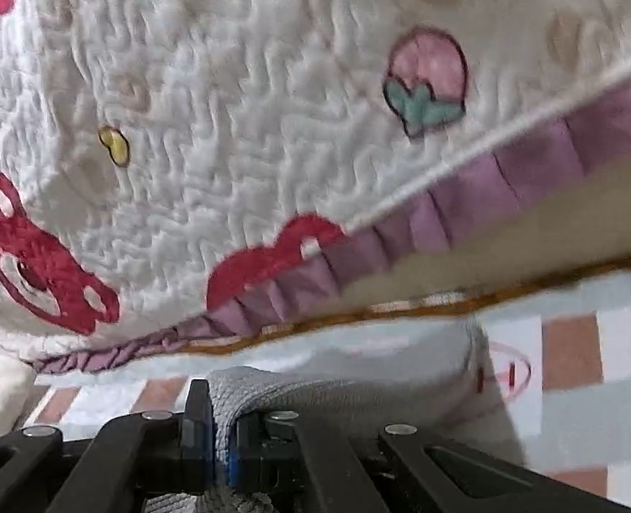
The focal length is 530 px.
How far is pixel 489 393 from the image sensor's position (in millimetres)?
362

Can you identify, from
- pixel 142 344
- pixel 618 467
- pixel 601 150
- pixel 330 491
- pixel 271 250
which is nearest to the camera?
pixel 330 491

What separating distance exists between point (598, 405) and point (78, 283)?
56.5 centimetres

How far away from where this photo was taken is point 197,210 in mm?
481

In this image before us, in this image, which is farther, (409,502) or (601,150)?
(601,150)

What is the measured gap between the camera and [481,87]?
334mm

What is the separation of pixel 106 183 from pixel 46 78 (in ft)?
0.402

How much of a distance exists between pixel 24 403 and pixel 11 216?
0.287 m

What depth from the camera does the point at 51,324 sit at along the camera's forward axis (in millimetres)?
703

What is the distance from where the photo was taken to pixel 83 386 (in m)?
0.659

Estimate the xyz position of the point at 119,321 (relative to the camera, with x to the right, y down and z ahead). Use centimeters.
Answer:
(-24.0, 8.1, 62.2)

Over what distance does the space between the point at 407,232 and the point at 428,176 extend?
0.055 meters

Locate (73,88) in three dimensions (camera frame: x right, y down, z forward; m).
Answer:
(-0.214, -0.156, 0.431)

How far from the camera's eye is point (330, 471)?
78 mm

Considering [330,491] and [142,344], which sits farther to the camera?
[142,344]

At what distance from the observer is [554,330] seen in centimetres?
37.4

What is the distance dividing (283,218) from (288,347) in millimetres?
137

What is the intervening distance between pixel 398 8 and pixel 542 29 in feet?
0.312

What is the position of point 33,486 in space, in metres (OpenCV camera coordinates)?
(-0.042, 0.036, 0.068)

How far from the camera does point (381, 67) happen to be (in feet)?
1.151

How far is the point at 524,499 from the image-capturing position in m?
0.067

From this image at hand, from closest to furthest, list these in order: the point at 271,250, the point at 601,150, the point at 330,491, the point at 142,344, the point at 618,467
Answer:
the point at 330,491 < the point at 618,467 < the point at 601,150 < the point at 271,250 < the point at 142,344

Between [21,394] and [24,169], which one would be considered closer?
[24,169]
